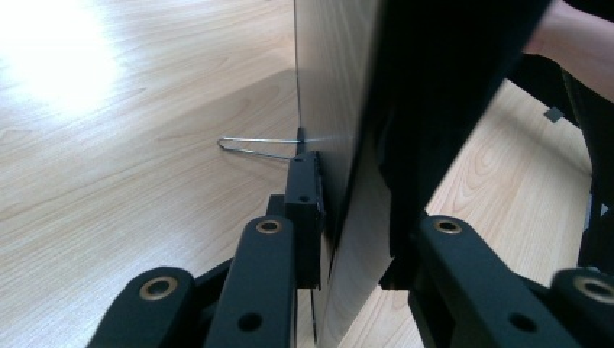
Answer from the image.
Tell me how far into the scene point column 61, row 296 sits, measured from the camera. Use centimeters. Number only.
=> 18.0
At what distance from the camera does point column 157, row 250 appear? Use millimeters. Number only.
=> 209
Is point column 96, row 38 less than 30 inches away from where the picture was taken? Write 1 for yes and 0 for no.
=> 1
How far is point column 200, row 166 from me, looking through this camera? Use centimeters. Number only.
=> 25.7
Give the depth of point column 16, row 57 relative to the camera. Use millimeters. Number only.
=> 265
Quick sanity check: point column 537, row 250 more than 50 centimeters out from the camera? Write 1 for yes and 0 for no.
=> 0
